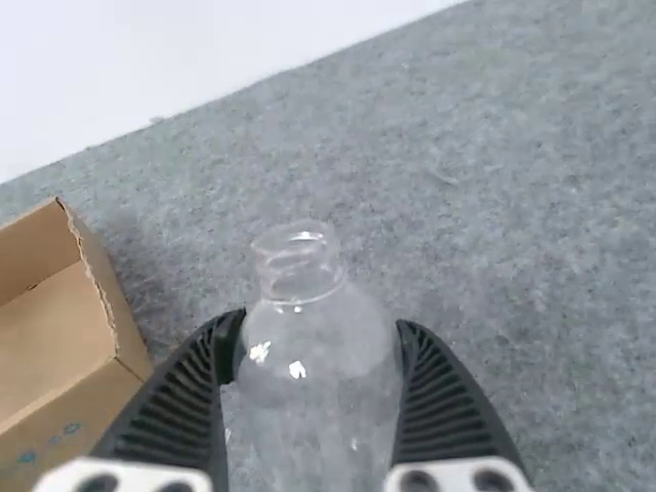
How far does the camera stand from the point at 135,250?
0.354 m

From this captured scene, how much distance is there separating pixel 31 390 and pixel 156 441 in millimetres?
264

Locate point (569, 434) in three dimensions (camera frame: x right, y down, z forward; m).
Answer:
(0.105, 0.085, 0.211)

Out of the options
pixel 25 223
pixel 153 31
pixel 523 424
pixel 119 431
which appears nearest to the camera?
pixel 119 431

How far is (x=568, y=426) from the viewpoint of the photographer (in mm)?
213

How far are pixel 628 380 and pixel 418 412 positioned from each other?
17.6 centimetres

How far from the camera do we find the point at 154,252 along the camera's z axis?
34.7cm

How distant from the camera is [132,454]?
0.270 ft

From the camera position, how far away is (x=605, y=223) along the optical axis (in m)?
0.276

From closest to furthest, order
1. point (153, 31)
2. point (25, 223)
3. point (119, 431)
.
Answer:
1. point (119, 431)
2. point (25, 223)
3. point (153, 31)

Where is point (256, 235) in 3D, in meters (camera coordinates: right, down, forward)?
(-0.059, -0.009, 0.335)

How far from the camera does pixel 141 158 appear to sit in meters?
0.433

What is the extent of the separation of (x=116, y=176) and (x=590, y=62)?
0.419 m

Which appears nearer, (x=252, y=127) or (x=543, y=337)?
(x=543, y=337)

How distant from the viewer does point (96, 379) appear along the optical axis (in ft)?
0.747

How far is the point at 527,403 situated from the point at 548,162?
0.171 meters

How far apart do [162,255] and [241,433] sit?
0.522ft

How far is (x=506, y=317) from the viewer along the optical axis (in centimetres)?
25.3

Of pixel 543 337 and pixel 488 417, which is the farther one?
pixel 543 337

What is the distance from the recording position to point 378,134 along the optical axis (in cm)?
37.8

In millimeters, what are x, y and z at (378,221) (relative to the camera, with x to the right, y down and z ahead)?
(28, -18, 317)

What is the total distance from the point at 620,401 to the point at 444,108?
25.3cm

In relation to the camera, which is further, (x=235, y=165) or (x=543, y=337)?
(x=235, y=165)
